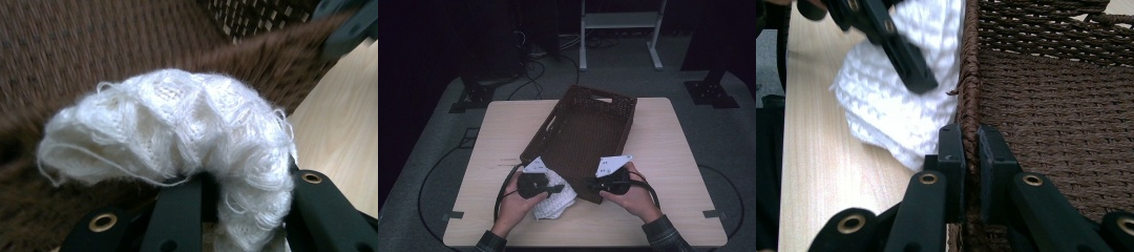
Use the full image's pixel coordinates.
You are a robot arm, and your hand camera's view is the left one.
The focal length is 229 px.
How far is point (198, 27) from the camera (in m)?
0.267
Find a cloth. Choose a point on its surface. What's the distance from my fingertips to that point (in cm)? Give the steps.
Where the fingertips would meet: at (232, 141), depth ≈ 11.4 cm
Cloth: at (190, 125), depth ≈ 6.0 cm
Ahead = object depth - fingertip depth = 6.0 - 11.4 = -5.4 cm
Right of the fingertips ≈ -1.5 cm
Down from the fingertips ≈ -0.8 cm
Straight-line distance = √(ahead² + right² + down²) = √((-5.4)² + (-1.5)² + (-0.8)²) = 5.7 cm
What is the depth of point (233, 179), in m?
0.065
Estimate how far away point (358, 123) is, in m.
0.239
